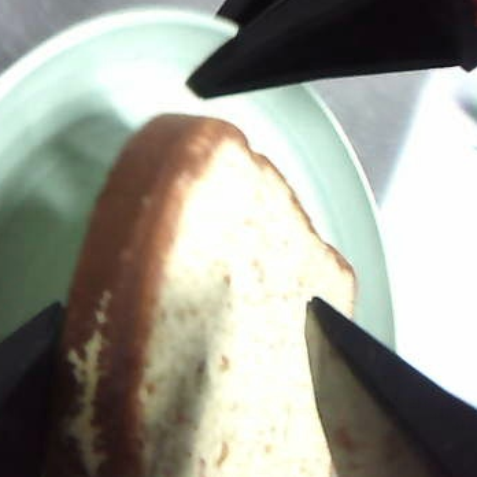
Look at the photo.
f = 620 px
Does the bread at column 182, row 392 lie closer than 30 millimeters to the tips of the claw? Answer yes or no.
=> Yes
